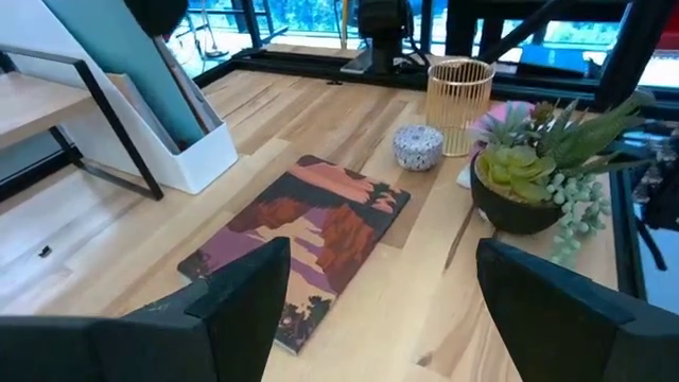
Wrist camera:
Q1. how wide would u say the small speckled pot is
In metres, please. Roughly is fine.
A1. 0.06 meters.

